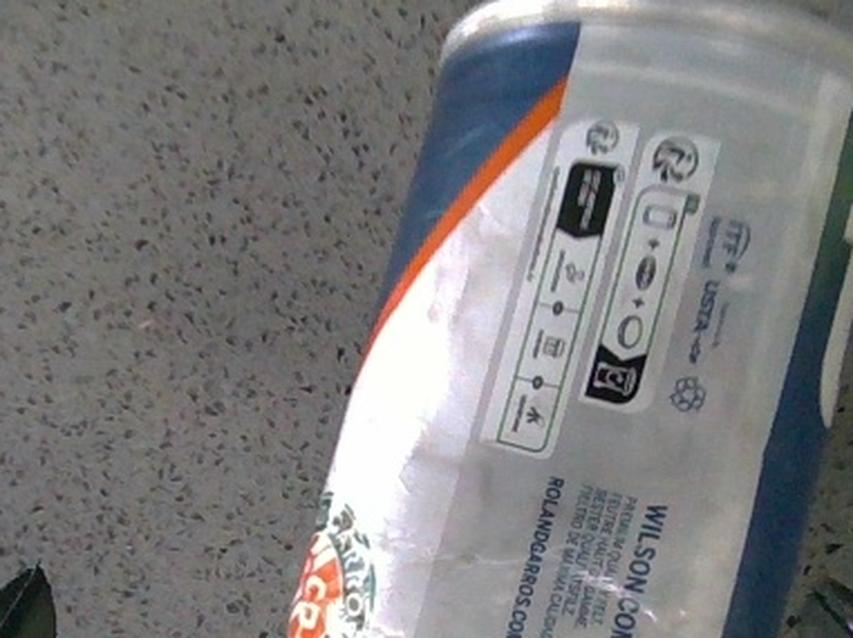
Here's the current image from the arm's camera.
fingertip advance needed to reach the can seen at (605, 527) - 0.015 meters
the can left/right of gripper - right
